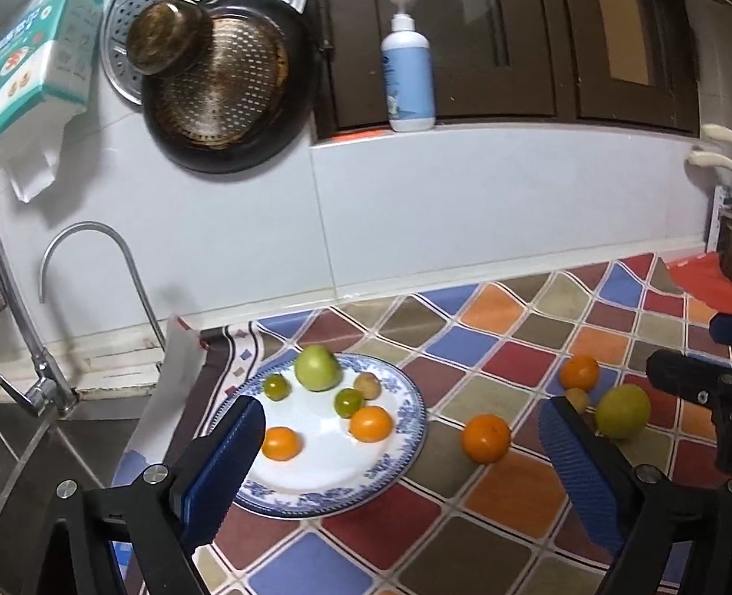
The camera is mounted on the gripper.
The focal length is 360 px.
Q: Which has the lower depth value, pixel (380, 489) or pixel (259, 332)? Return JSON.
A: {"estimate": "pixel (380, 489)"}
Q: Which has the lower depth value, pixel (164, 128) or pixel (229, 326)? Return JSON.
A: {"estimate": "pixel (164, 128)"}
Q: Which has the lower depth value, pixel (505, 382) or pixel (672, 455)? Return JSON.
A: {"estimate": "pixel (672, 455)"}
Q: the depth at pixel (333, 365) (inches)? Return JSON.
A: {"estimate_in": 14.7}
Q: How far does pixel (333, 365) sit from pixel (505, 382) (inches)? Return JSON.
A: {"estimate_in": 7.1}
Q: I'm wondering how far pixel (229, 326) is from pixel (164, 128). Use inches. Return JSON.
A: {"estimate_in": 10.6}
